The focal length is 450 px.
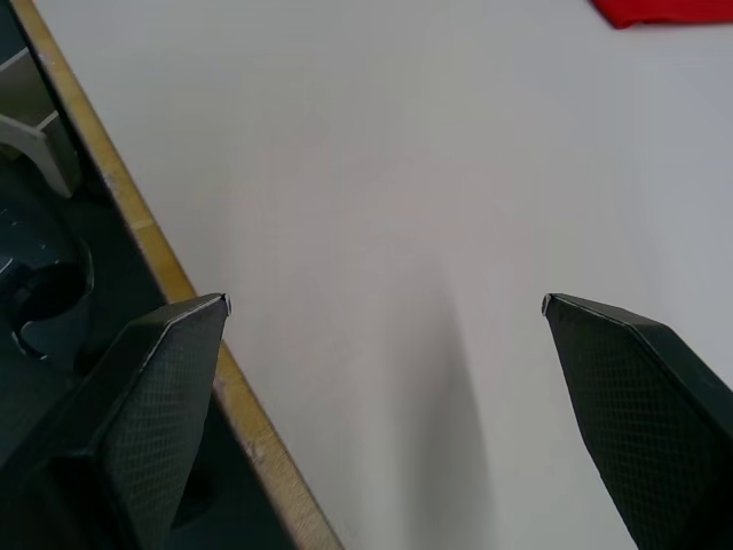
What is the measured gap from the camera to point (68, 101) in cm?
15.7

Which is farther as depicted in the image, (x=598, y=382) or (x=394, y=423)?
(x=394, y=423)

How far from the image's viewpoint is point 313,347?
120mm

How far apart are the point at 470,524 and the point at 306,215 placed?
96 mm

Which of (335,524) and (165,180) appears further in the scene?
(165,180)

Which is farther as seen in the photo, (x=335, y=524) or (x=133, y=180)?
(x=133, y=180)

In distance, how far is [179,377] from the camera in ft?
0.24

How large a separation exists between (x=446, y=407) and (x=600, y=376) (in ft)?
0.15

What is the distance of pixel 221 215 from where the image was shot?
5.47 inches

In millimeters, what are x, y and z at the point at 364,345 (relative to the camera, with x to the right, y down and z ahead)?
(0, 20, 122)

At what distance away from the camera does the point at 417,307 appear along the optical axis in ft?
0.43

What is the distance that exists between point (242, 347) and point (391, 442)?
0.04 meters

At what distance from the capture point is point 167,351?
7.0 cm

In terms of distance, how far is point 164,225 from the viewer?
136 mm

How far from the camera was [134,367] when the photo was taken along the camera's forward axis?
0.204 ft

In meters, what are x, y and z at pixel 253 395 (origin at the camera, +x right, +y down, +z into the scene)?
(-0.028, 0.031, 0.112)

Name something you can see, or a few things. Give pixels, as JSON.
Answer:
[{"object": "t-shirt", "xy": [665, 10]}]

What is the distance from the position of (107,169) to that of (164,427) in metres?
0.11
